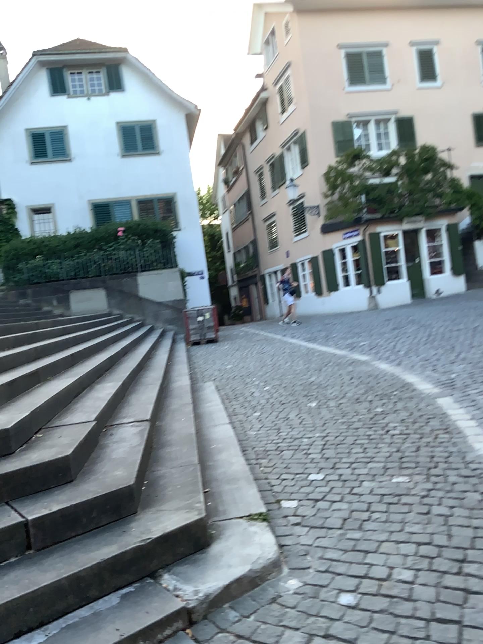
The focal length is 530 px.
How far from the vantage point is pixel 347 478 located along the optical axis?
331 cm

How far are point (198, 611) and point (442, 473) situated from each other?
6.01 feet

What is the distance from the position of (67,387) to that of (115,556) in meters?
2.34

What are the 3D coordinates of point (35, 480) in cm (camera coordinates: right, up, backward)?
(-102, -82, -266)

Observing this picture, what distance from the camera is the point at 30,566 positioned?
2.16 m

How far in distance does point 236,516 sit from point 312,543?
1.39 ft

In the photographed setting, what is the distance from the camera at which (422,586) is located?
212cm

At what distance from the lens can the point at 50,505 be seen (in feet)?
7.84

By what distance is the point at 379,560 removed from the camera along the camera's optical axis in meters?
2.32

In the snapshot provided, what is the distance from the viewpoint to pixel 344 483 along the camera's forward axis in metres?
3.23

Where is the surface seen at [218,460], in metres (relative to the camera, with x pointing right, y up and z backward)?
(-0.15, -1.02, -3.75)

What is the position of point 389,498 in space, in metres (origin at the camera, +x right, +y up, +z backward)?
(0.82, -1.01, -2.95)

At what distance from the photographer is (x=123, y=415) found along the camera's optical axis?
4047 millimetres

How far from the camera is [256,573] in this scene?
7.35ft

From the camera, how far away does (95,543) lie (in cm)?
230

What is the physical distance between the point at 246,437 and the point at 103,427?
128 centimetres
